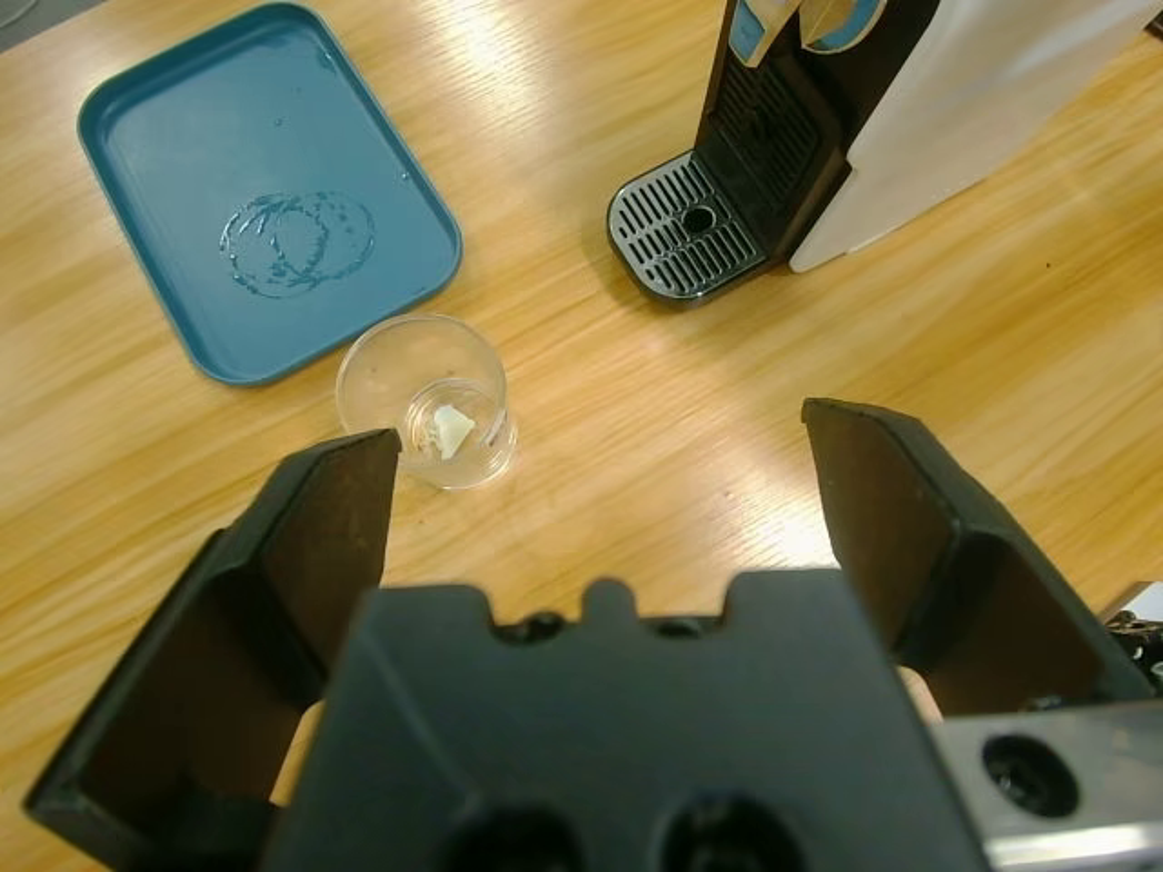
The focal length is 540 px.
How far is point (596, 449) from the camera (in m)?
0.319
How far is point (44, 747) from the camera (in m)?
0.273
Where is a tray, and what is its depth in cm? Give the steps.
Pixel: (255, 191)
Edge pixels: (138, 259), (390, 122)
Size in pixels = √((390 - 138)² + (259 - 122)²) = 287 px
Physical size ≈ 17.3 cm
Depth = focal length × physical size / size in pixels = 540 × 17.3 / 287 = 32.6 cm
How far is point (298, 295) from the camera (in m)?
0.323
